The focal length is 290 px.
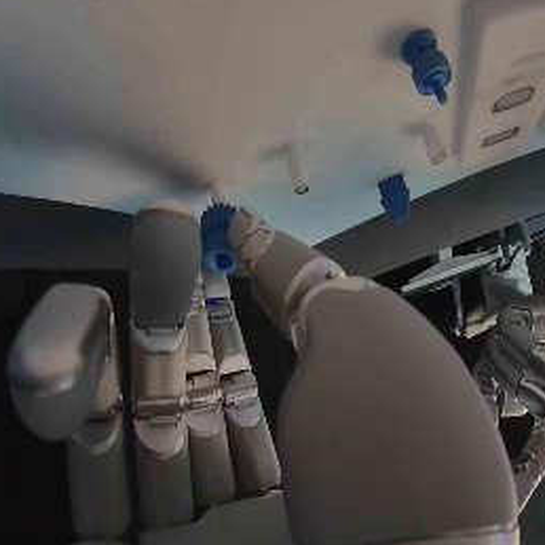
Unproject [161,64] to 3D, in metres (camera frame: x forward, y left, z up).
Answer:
(0.078, 0.034, 0.053)

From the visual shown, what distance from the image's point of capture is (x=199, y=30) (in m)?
0.07

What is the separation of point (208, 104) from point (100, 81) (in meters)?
0.04

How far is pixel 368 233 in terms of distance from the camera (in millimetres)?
330

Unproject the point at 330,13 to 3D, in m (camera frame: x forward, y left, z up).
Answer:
(0.077, -0.017, 0.066)

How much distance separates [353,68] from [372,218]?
0.20 meters

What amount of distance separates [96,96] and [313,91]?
7.9 centimetres

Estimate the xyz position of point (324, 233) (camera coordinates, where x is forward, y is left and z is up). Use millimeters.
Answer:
(277, -50, 31)

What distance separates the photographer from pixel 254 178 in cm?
15.7

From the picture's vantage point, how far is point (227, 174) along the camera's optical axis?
0.14 meters

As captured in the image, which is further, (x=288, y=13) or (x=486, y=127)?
(x=486, y=127)

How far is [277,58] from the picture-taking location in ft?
0.29

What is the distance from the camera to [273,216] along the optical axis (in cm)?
20.8

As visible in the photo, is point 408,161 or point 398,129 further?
point 408,161

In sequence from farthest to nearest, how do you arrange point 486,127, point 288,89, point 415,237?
point 415,237, point 486,127, point 288,89

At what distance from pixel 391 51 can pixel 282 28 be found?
4.5 centimetres

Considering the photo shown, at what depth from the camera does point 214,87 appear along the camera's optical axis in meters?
0.09

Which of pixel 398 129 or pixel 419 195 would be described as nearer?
pixel 398 129

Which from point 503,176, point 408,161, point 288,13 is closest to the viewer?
point 288,13

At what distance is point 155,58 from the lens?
0.248 ft

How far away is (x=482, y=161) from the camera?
7.30 inches

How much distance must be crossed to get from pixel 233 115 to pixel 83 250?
0.13m
